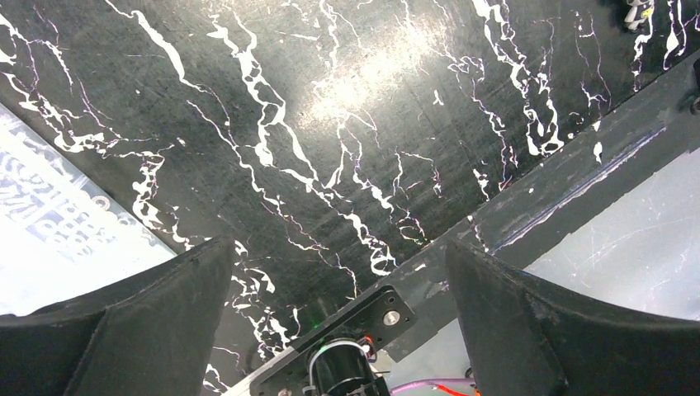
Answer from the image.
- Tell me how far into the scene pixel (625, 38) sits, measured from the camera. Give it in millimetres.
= 347
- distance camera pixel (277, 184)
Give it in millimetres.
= 310
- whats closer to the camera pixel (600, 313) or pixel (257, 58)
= pixel (600, 313)
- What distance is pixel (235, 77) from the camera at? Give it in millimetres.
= 267
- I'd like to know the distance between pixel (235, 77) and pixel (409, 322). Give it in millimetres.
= 324
